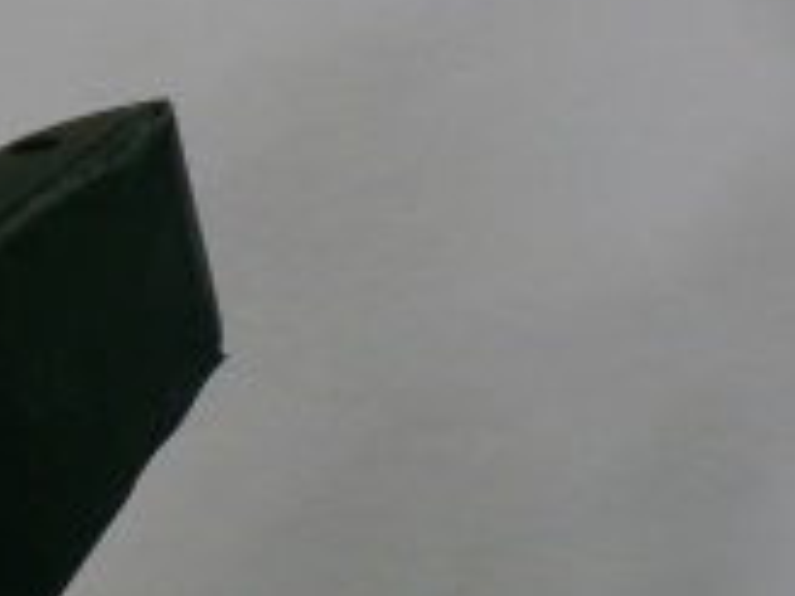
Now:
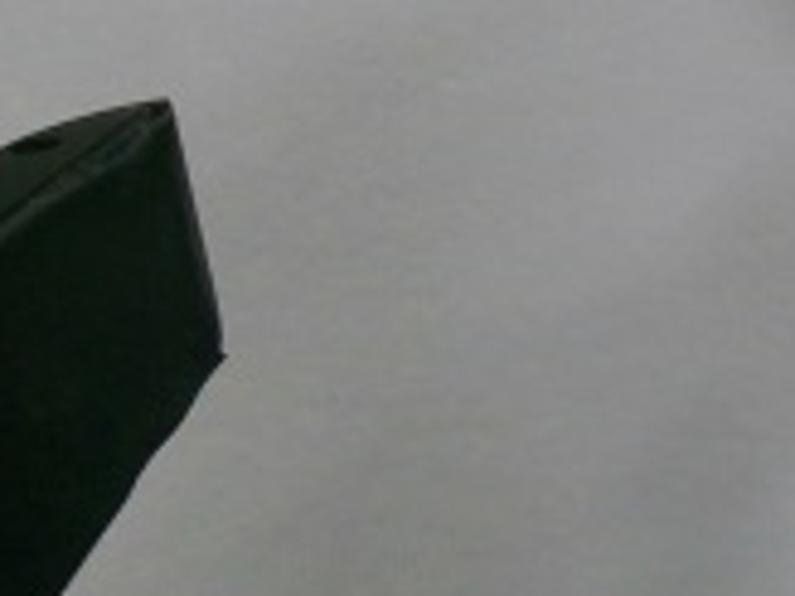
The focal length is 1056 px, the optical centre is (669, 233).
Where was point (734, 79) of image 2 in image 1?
[742, 74]
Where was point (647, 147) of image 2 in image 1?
[654, 142]
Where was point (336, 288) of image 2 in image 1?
[343, 282]
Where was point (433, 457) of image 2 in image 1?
[440, 453]
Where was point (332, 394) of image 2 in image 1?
[338, 389]
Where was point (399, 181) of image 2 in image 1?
[406, 175]
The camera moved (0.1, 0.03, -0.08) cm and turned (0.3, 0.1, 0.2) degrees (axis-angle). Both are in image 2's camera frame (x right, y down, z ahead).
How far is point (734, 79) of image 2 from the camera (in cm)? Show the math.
Match in image 1: (742, 74)
Lens distortion: small
Without the rotation = (742, 74) rotated by (-0.3, -0.1, -0.2) degrees = (740, 79)
Shift in x = 740 - 734 = 6 px, too small to triangulate
Estimated depth ≈ 21.3 cm
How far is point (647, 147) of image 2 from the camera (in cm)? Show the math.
Match in image 1: (654, 142)
Lens distortion: small
Without the rotation = (654, 142) rotated by (-0.3, -0.1, -0.2) degrees = (652, 148)
Shift in x = 652 - 647 = 5 px, too small to triangulate
Estimated depth ≈ 20.4 cm
